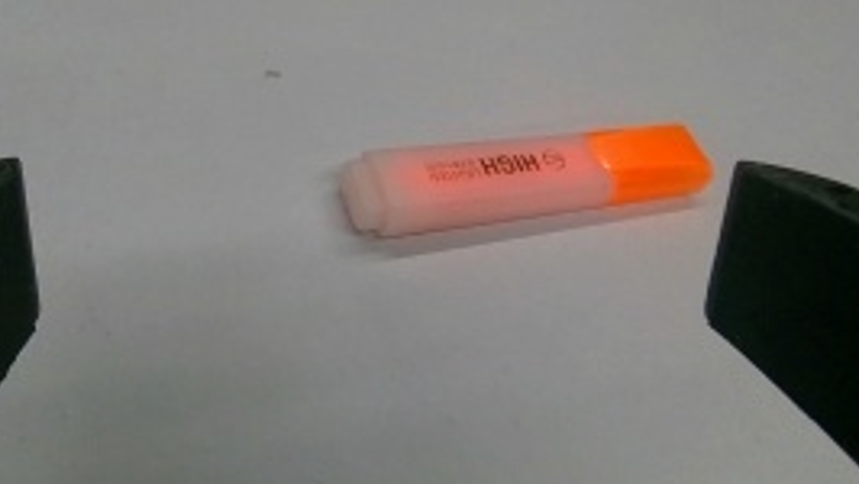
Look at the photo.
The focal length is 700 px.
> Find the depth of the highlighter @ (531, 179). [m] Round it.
0.20
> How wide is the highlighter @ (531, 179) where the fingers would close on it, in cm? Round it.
2
